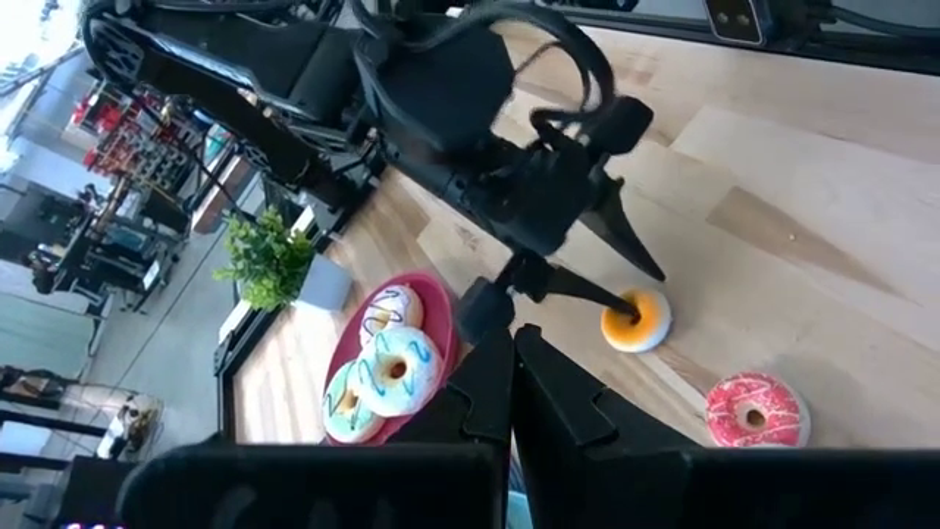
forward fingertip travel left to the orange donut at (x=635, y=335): 193 mm
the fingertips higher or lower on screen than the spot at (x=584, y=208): lower
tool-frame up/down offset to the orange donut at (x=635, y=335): 98 mm down
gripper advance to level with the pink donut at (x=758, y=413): 117 mm
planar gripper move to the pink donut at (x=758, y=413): 144 mm right, 106 mm down
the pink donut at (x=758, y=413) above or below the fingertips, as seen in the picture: below
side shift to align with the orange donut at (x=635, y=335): 99 mm right
